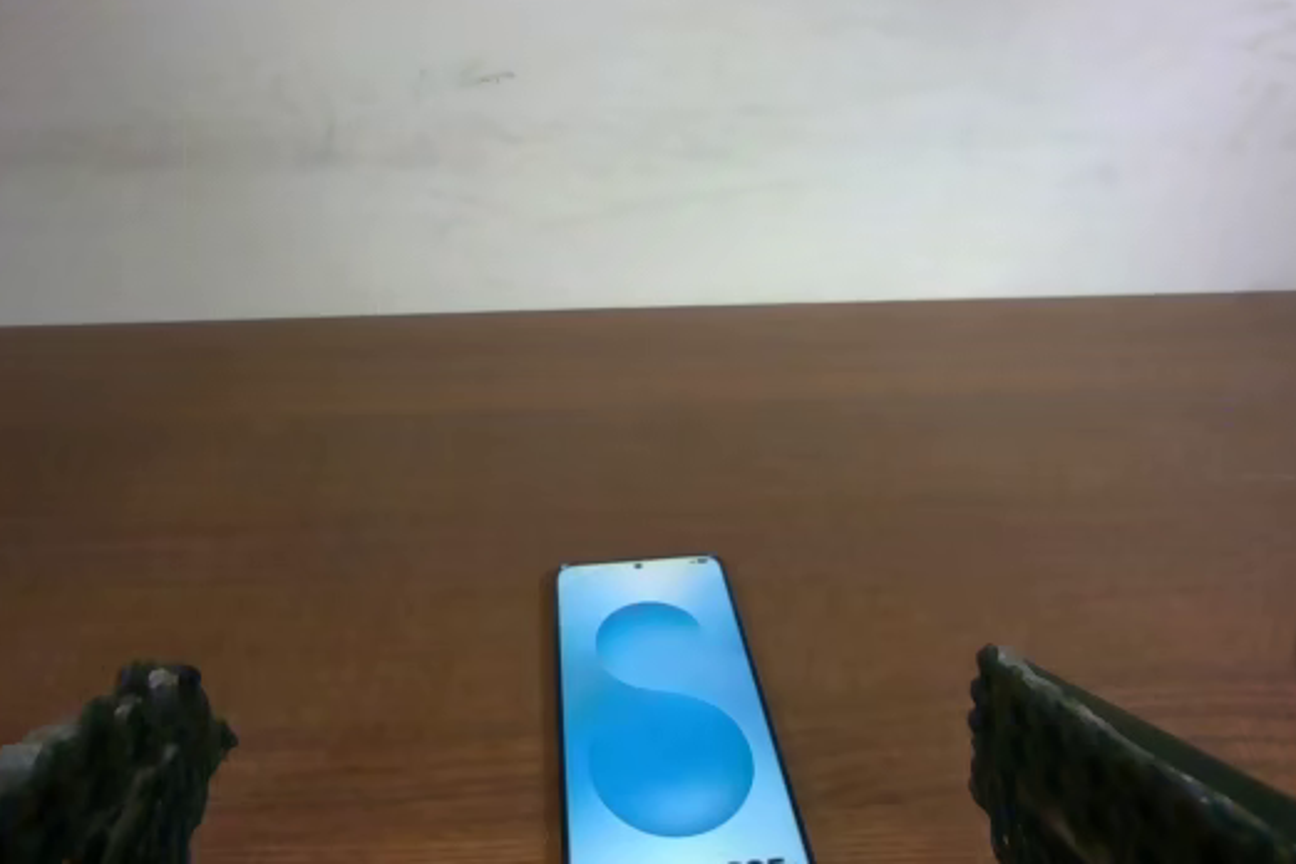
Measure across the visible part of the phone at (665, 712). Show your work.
Actual size: about 7.4 cm
Opposite edges: (559, 716), (762, 709)
Apparent size = sqrt((762 - 559)^2 + (716 - 709)^2) = 203 px
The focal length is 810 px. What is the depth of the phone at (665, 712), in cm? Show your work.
Distance from the camera = focal length * actual size / apparent size = 810 * 7.4 / 203 = 29.5 cm
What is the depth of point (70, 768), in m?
0.070
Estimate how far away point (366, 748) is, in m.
0.287
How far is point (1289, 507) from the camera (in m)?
0.402
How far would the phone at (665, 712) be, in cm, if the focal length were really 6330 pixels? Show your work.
Distance from the camera = focal length * actual size / apparent size = 6330 * 7.4 / 203 = 230.7 cm
